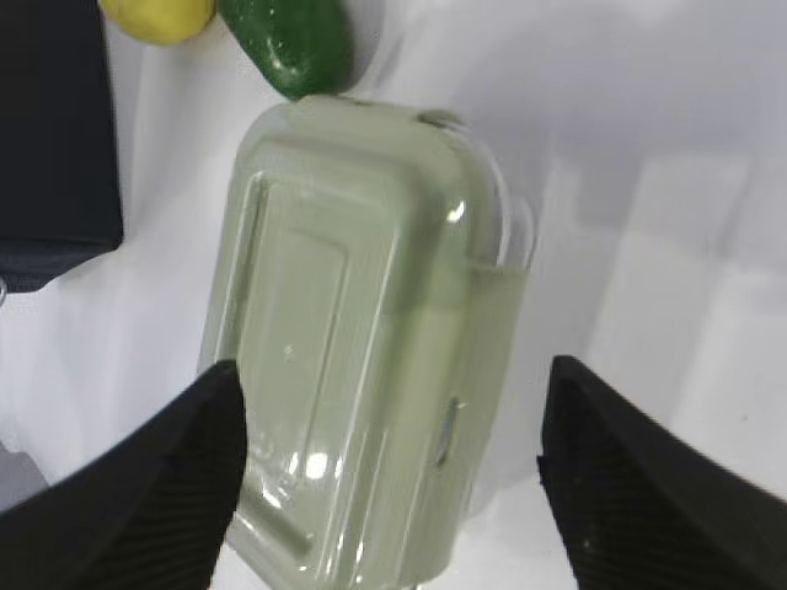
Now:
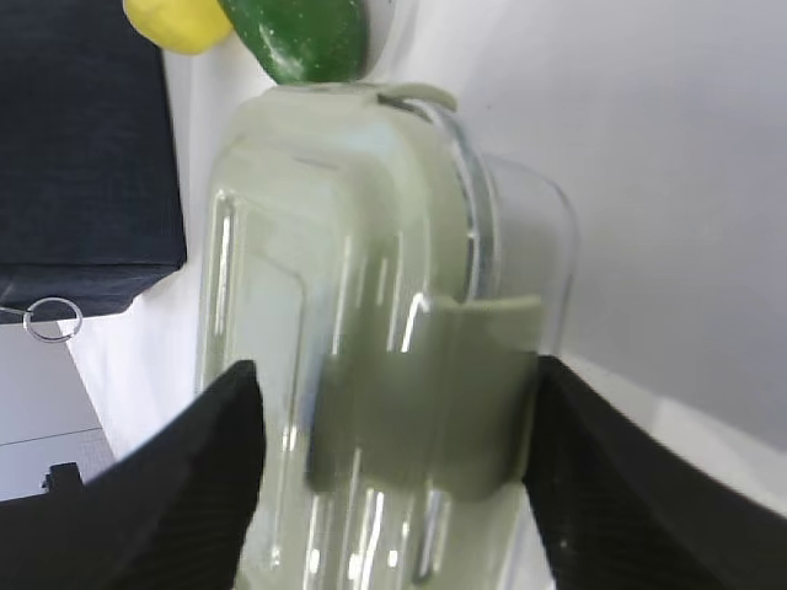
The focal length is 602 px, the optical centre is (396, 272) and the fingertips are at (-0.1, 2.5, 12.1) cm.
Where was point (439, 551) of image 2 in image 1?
[453, 440]
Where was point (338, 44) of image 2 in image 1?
[339, 60]
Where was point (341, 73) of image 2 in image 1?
[334, 85]
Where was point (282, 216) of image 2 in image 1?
[325, 199]
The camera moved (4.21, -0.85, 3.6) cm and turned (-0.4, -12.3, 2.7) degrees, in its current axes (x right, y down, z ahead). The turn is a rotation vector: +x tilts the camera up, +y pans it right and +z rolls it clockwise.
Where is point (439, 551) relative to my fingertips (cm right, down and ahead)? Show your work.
Same point in image 1: (453, 440)
Lens distortion: small
With the camera's turn undone = (453, 440) rotated by (0.4, 12.3, -2.7) degrees = (596, 437)
Shift in x = 596 − 439 = 157 px
Pixels from centre = 596 − 396 = 200 px
Depth = (focal length × move right − pixels from centre × move ahead) / shift = (602 × 4.21 − 200 × 3.6) / 157 = (2534.42 − 720) / 157 = 1814.42 / 157 = 11.6 cm
Right of the camera = (x − centre x) × depth / focal length = (439 − 396) × 11.6 / 602 = 0.8 cm
Down from the camera = (y − centre y) × depth / focal length = (551 − 272) × 11.6 / 602 = 5.4 cm
Offset = (right, down, depth) − fingertips = (0.8, 5.4, 11.6) − (-0.1, 2.5, 12.1) = (0.9, 2.9, -0.5) cm
Between the fingers? no
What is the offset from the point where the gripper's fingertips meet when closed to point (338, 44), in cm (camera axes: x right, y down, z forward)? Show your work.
Same point in image 1: (339, 60)
Lens distortion: small
With the camera's turn undone = (339, 60) rotated by (0.4, 12.3, -2.7) degrees = (459, 55)
Shift in x = 459 − 338 = 121 px
Pixels from centre = 459 − 396 = 63 px
Depth = (focal length × move right − pixels from centre × move ahead) / shift = (602 × 4.21 − 63 × 3.6) / 121 = (2534.42 − 226.8) / 121 = 2307.62 / 121 = 19.1 cm
Right of the camera = (x − centre x) × depth / focal length = (338 − 396) × 19.1 / 602 = -1.8 cm
Down from the camera = (y − centre y) × depth / focal length = (44 − 272) × 19.1 / 602 = -7.2 cm
Offset = (right, down, depth) − fingertips = (-1.8, -7.2, 19.1) − (-0.1, 2.5, 12.1) = (-1.7, -9.7, 7.0) cm
Between the fingers? no
